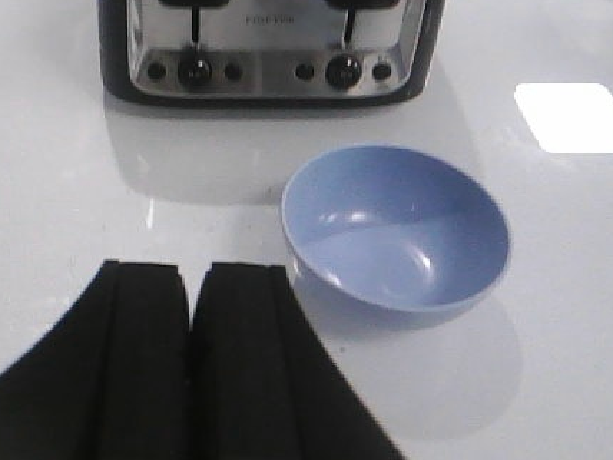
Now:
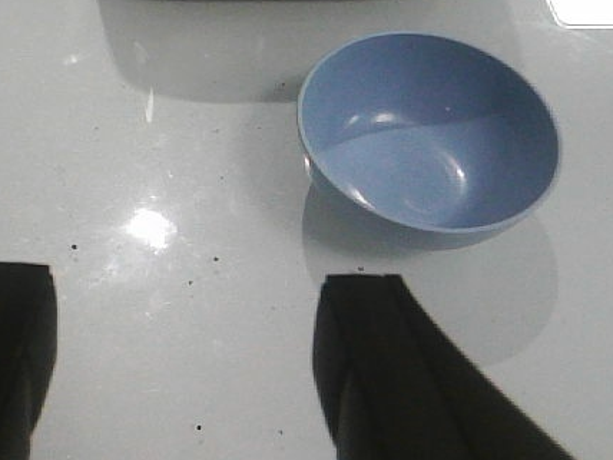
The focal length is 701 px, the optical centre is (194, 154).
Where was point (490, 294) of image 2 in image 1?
[460, 373]
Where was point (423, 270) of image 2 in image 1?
[400, 349]
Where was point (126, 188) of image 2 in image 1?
hidden
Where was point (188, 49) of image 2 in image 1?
[185, 161]
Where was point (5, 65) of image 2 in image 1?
[23, 175]
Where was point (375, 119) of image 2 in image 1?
[351, 218]
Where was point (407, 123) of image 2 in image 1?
[378, 222]
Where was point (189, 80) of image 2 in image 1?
[187, 187]
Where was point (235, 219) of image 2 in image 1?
hidden
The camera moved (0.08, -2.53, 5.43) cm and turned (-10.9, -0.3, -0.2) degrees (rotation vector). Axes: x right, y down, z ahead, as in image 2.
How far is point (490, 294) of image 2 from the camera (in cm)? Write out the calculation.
Same point in image 1: (460, 373)
Lens distortion: small
With the camera's turn undone = (460, 373) rotated by (10.9, 0.3, 0.2) degrees = (453, 234)
Shift in y = 234 − 294 = -60 px
Pixels from centre = 234 − 154 = 80 px
Depth = (focal length × move down − pixels from centre × move ahead) / shift = (701 × (-2.53) − 80 × 5.43) / (-60) = (-1773.53 − 434.4) / (-60) = -2207.93 / (-60) = 36.8 cm
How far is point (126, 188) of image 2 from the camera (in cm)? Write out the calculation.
Same point in image 1: hidden, so can't triangulate
Depth by eye ≈ 40.9 cm
